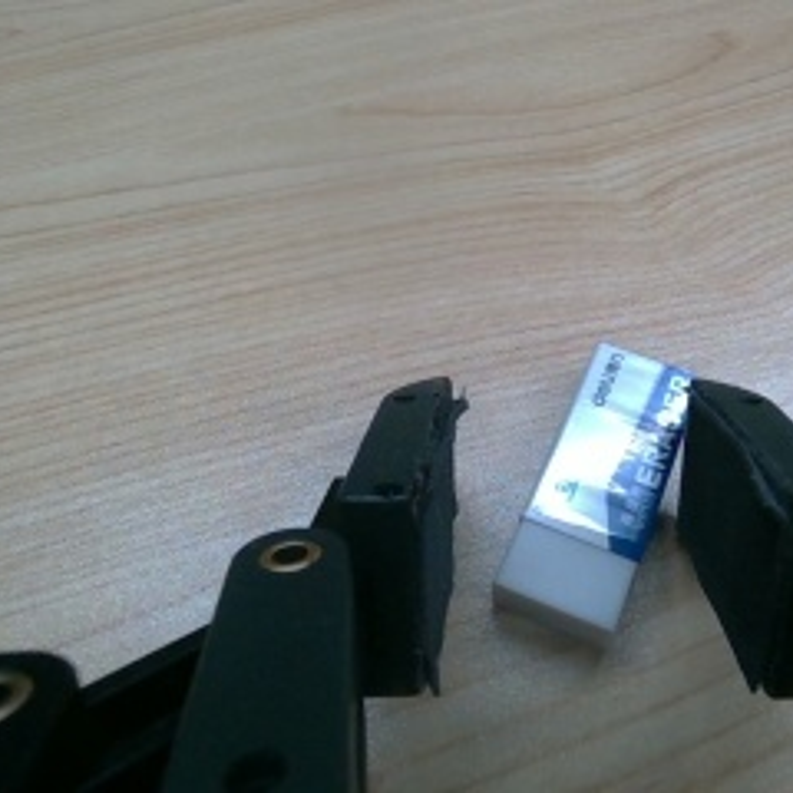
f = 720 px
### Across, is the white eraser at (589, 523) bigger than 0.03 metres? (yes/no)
no

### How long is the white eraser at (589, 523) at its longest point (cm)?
4.3 centimetres

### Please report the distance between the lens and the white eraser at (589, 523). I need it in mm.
97 millimetres

